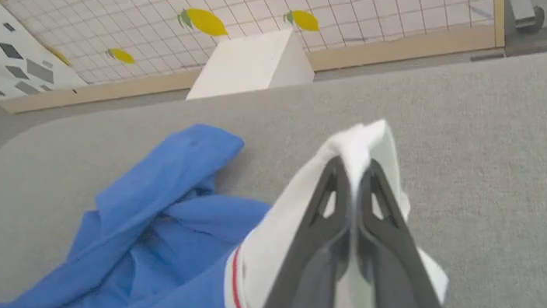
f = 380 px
the point at (542, 19)-the point at (102, 176) closer to camera: The point at (102, 176)
the point at (226, 104) depth: 0.433 m
shallower of the point at (232, 17) and the point at (48, 199): The point at (48, 199)
